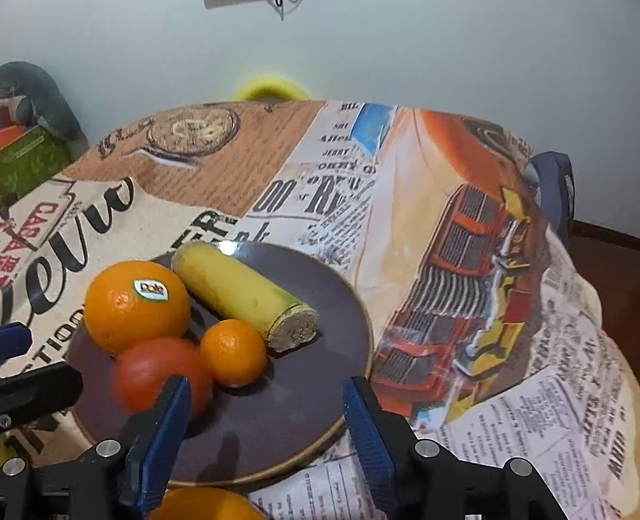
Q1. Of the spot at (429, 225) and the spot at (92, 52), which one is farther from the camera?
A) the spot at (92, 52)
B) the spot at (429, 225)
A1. A)

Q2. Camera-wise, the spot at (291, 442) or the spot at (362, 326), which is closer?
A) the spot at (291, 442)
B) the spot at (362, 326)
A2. A)

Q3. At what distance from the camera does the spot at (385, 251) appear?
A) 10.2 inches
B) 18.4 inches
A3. A)

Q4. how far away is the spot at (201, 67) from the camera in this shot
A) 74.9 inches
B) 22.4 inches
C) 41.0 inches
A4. C)

